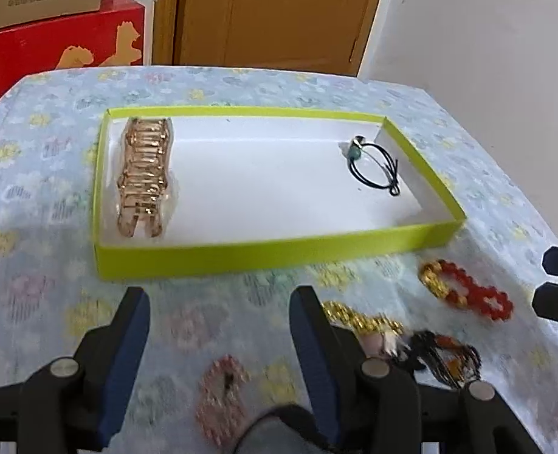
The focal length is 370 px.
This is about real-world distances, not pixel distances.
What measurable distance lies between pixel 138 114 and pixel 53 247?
0.136m

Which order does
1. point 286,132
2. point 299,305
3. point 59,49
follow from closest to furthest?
point 299,305, point 286,132, point 59,49

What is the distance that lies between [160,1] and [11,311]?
916 mm

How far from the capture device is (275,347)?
20.7 centimetres

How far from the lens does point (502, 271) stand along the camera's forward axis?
0.300 metres

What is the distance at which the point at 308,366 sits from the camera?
9.7cm

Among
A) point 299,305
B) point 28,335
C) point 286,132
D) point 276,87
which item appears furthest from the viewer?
point 276,87

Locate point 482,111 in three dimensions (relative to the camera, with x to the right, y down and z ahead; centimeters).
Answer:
(75.5, -39.4, 116.7)

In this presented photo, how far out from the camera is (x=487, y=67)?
1.087 metres

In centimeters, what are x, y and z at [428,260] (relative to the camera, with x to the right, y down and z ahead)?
(12.3, 2.9, 28.7)

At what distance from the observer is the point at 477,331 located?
0.248m

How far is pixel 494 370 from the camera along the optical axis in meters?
0.226

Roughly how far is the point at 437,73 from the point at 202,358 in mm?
1421

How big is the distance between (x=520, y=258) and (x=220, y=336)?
0.303 metres

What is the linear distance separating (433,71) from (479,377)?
1.349m

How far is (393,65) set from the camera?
4.667ft

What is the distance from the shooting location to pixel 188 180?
0.932ft

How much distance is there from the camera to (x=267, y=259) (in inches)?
9.21

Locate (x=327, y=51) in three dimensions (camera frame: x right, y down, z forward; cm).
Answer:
(20.5, -65.9, 130.7)

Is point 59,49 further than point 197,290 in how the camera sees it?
Yes

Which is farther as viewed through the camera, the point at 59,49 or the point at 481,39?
the point at 481,39

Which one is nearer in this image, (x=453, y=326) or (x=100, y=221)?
(x=100, y=221)

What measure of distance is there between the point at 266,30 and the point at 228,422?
114.8 cm
